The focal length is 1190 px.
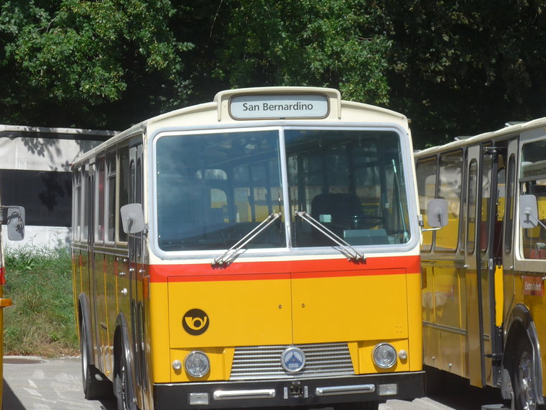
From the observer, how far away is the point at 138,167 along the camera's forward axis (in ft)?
32.1

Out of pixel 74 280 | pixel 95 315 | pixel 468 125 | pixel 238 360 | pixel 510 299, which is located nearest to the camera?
pixel 238 360

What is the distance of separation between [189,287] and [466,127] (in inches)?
866

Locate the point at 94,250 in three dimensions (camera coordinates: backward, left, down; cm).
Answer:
(-1294, 192, 49)

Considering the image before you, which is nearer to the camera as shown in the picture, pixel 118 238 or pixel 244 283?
pixel 244 283

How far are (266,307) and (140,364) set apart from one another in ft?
4.22

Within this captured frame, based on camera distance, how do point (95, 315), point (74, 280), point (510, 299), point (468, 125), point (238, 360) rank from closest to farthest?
1. point (238, 360)
2. point (510, 299)
3. point (95, 315)
4. point (74, 280)
5. point (468, 125)

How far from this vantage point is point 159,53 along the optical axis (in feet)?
79.3

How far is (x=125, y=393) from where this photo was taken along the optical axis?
34.3 ft

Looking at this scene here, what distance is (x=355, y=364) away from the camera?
9.24 meters

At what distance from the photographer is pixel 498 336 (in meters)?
11.2

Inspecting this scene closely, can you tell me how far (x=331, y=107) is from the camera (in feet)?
31.7

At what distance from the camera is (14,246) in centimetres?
2294

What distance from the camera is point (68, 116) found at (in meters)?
28.8

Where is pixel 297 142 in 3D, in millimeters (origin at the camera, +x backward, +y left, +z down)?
(-9506, -199, -496)

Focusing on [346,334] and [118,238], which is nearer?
[346,334]

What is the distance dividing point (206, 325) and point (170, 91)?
1959 cm

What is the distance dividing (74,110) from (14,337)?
9839 millimetres

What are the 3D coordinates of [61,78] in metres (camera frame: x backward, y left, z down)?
(-24.10, 4.25, -2.54)

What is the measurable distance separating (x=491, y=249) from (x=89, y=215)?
4681 millimetres

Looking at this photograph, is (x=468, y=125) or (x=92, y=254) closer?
(x=92, y=254)

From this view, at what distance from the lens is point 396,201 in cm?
963

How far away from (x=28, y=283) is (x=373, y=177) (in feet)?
41.0
